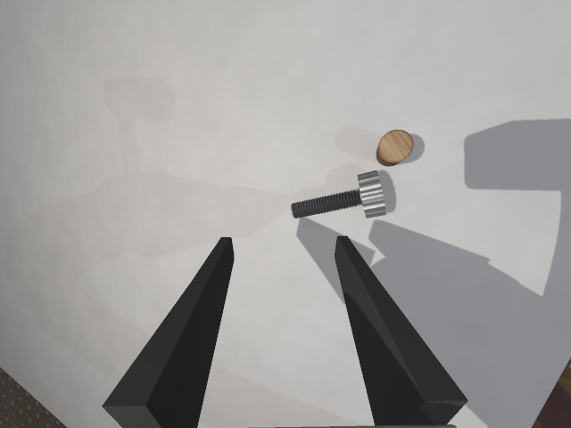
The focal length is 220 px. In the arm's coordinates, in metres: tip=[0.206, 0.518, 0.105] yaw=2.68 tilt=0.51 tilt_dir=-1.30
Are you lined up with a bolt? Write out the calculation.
Bolt: pixel (347, 200)
Going straight down, the gripper lands at: (314, 223)
Offset right in the image: about 0.034 m
Offset up in the image: about 0.027 m
Image right, in the arm's axes = (cos(yaw), sin(yaw)) = (cos(2.68), sin(2.68)) = (-0.895, 0.445)
Image up, in the arm's axes = (-sin(yaw), cos(yaw)) = (-0.445, -0.895)
Move = offset right * image right + offset up * image up = 0.034 * (-0.895, 0.445) + 0.027 * (-0.445, -0.895) = (-0.042, -0.009) m
Goal = tip + move = (0.206, 0.518) + (-0.042, -0.009) = (0.164, 0.509) m
Length of the move = sqrt((-0.042)^2 + (-0.009)^2) = 0.043 m
Lined up (within 0.02 m)? 0.043 >= 0.02, so no
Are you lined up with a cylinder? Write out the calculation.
Cylinder: pixel (394, 147)
Going straight down, the gripper lands at: (314, 223)
Offset right in the image: about 0.067 m
Offset up in the image: about 0.066 m
Image right, in the arm's axes = (cos(yaw), sin(yaw)) = (cos(2.68), sin(2.68)) = (-0.895, 0.445)
Image up, in the arm's axes = (-sin(yaw), cos(yaw)) = (-0.445, -0.895)
Move = offset right * image right + offset up * image up = 0.067 * (-0.895, 0.445) + 0.066 * (-0.445, -0.895) = (-0.089, -0.029) m
Goal = tip + move = (0.206, 0.518) + (-0.089, -0.029) = (0.117, 0.489) m
Length of the move = sqrt((-0.089)^2 + (-0.029)^2) = 0.094 m
Lined up (within 0.02 m)? 0.094 >= 0.02, so no
